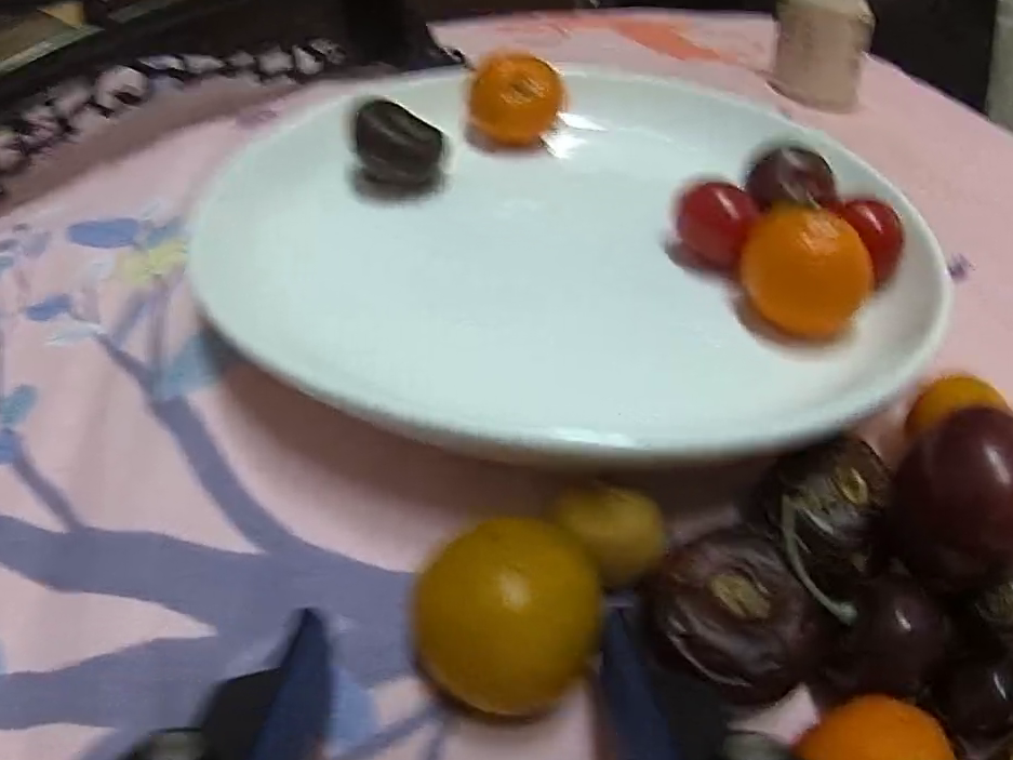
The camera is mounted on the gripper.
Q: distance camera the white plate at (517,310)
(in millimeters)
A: Looks like 201mm.
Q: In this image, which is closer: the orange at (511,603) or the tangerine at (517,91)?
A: Closer: the orange
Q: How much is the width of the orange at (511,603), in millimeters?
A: Looks like 34mm.
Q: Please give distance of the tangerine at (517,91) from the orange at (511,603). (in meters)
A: About 0.238m, straight-line.
